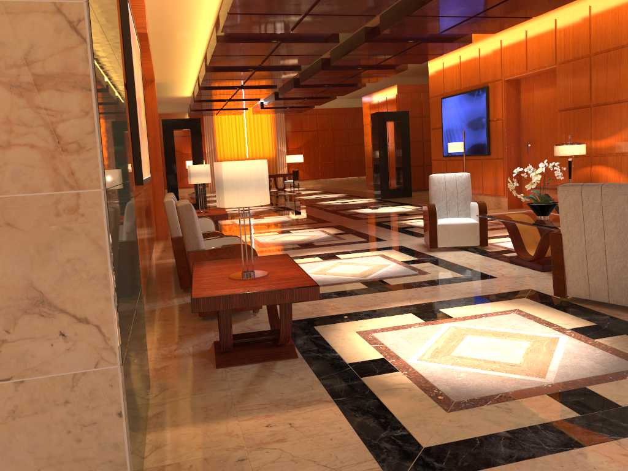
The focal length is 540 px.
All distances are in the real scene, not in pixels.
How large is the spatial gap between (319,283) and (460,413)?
300 centimetres

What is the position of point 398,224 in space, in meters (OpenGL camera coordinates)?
(1.53, -0.20, -9.79)

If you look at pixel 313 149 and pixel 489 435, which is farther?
pixel 313 149

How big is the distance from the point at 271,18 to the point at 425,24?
8.32 feet

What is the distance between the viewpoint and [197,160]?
46.8ft

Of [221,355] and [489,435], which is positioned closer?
[489,435]

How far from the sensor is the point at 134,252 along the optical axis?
273 centimetres

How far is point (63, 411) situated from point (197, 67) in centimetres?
1545

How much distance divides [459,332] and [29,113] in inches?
120

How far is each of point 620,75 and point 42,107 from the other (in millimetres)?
8617

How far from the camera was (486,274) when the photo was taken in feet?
18.1

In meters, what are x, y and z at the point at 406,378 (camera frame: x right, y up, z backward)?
(0.52, -0.93, -3.05)

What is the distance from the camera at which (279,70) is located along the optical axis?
12.3 metres

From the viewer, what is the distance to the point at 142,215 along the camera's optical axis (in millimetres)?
4794

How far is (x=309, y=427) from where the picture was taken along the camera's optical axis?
256 centimetres

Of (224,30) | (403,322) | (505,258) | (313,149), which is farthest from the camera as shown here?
(313,149)

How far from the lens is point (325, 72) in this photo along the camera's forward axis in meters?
12.8

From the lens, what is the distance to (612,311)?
4.07 metres

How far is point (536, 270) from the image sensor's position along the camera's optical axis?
5.54m

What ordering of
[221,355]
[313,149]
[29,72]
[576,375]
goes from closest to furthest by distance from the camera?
[29,72]
[576,375]
[221,355]
[313,149]

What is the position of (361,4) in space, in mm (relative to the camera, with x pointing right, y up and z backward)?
(637, 2804, -7285)

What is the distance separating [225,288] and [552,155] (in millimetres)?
8852

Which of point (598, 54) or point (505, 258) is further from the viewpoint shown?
point (598, 54)
